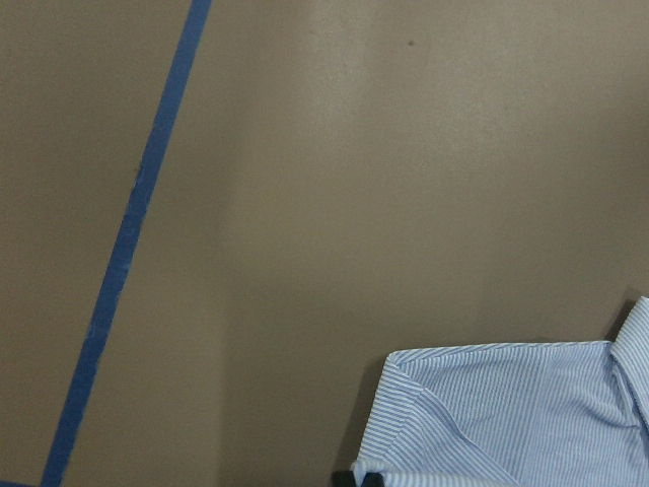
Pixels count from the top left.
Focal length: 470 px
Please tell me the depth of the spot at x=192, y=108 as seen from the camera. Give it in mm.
About 249 mm.
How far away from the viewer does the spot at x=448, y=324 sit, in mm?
Maybe 271 mm.
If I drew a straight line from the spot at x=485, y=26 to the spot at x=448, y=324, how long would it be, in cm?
Looks like 18.4 cm.
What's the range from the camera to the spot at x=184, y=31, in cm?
Estimated at 25.2 cm.
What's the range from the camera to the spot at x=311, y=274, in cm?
Estimated at 25.6 cm.
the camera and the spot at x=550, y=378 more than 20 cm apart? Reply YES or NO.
YES.
